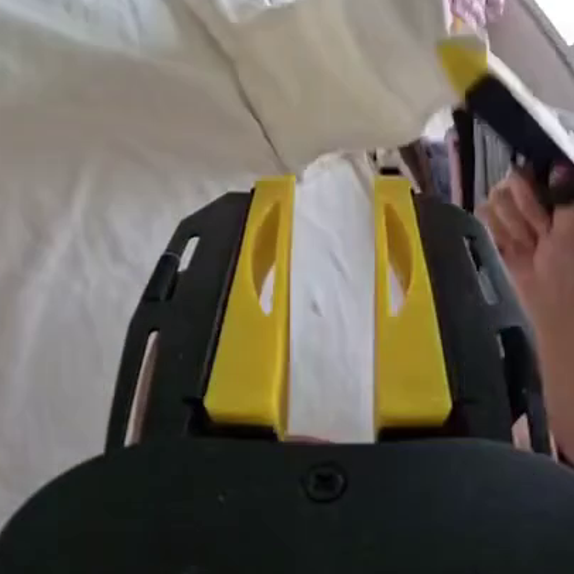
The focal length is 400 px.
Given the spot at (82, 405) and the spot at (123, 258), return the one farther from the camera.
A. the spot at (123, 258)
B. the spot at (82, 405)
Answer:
A
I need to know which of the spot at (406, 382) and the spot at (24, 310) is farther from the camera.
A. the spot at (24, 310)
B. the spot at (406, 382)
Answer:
A
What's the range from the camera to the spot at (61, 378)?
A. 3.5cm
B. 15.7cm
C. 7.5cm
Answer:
B
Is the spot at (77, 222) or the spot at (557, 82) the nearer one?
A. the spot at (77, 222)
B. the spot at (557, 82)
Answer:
A
